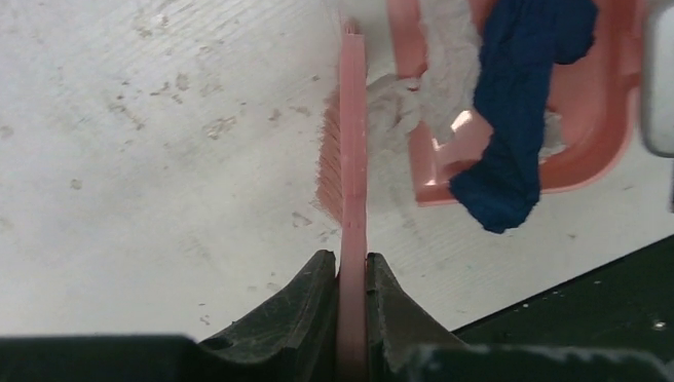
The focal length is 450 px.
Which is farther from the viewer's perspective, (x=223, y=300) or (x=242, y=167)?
(x=223, y=300)

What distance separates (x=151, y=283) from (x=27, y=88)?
145 mm

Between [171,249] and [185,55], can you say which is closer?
[185,55]

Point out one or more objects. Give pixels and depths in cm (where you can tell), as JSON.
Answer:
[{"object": "white scrap", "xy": [391, 102], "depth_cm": 26.9}, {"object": "brush", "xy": [350, 153]}]

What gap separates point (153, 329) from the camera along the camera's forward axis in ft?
1.130

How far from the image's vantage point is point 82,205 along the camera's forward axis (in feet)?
0.981

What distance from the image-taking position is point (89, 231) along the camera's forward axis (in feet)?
1.008

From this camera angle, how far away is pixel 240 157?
0.935 feet

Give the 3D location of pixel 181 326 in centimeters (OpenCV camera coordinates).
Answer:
(-11.8, 10.3, 34.3)

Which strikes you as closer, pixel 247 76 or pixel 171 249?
pixel 247 76

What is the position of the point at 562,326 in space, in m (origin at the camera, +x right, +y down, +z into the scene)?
(0.185, 0.110, 0.346)

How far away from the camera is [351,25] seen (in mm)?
251

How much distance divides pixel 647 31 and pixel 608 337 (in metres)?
0.328

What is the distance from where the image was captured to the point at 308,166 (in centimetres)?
28.8

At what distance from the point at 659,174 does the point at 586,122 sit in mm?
80

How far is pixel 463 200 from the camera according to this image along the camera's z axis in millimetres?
272

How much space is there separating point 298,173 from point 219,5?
105mm

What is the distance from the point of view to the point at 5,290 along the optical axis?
0.328m
